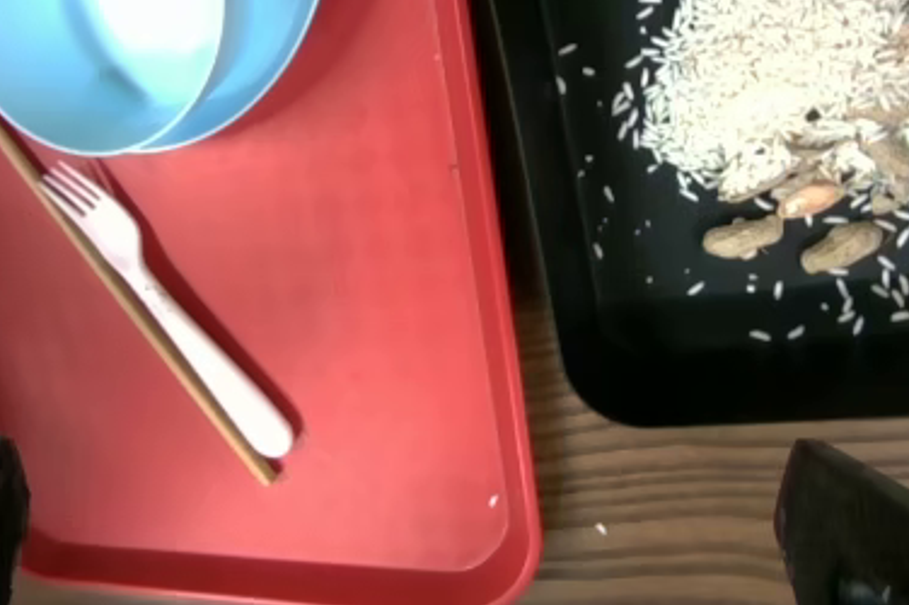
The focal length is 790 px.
The black tray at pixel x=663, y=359: left or right of the hand?
=> Right.
Left or right: which way must the jaws travel to line up with the thin wooden stick?
=> Left.
how far do I still have to push forward to be even with the black tray
=> About 161 mm.
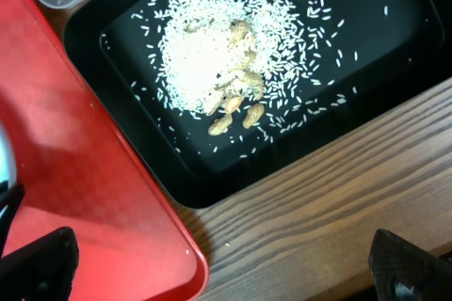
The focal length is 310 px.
The black tray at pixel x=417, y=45: left or right of the hand?
=> Right.
how far do I still have to push forward to be even with the black tray
=> About 183 mm.
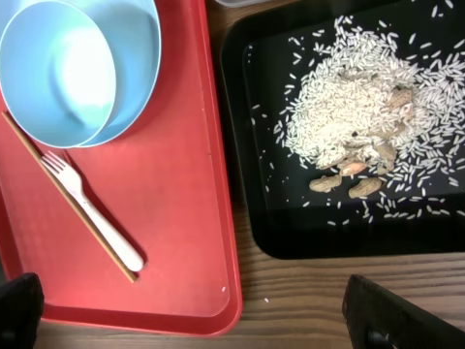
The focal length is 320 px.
The black tray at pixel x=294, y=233: left or right of the hand?
=> Right.
how far do I still have to push forward to be even with the thin wooden stick
=> About 228 mm.
